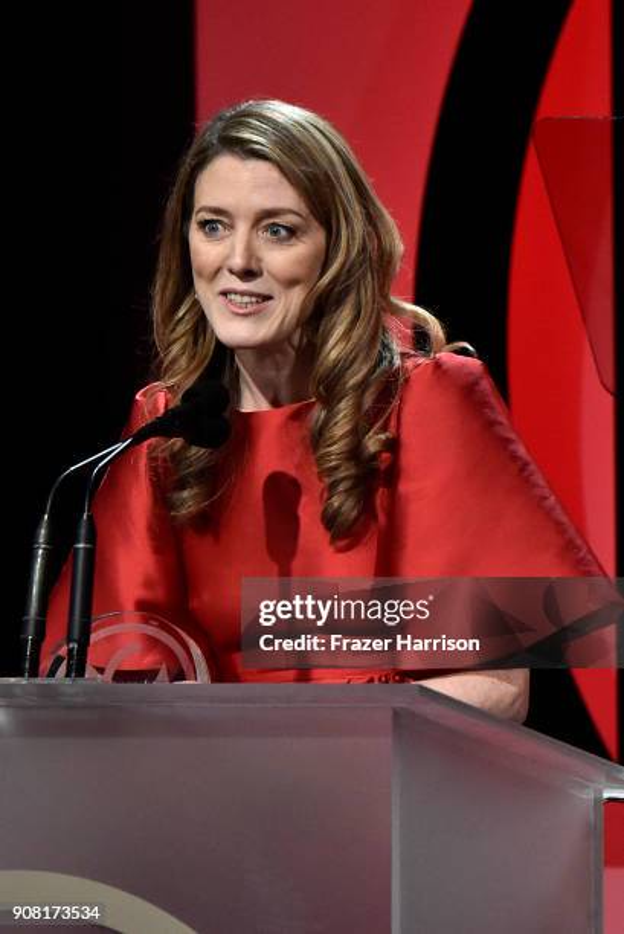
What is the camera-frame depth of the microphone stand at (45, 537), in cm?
504.1
